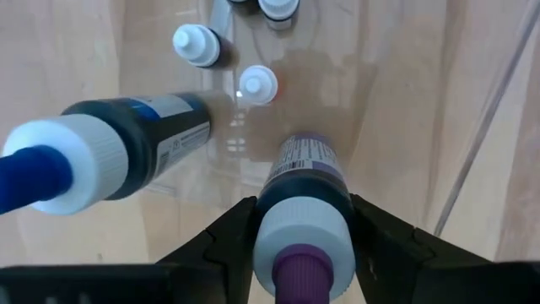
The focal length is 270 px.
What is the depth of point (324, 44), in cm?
15.1
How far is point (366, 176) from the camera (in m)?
0.171
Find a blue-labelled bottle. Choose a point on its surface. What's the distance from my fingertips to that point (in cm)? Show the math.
Where the fingertips would meet: pixel (297, 202), depth ~ 11.0 cm
Blue-labelled bottle: pixel (85, 155), depth ~ 7.5 cm
Ahead = object depth - fingertip depth = 7.5 - 11.0 = -3.5 cm
Right of the fingertips ~ -6.2 cm
Down from the fingertips ~ -1.9 cm
Total distance = sqrt(ahead**2 + right**2 + down**2) = sqrt((-3.5)**2 + (-6.2)**2 + (-1.9)**2) = 7.4 cm
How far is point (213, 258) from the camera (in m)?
0.060
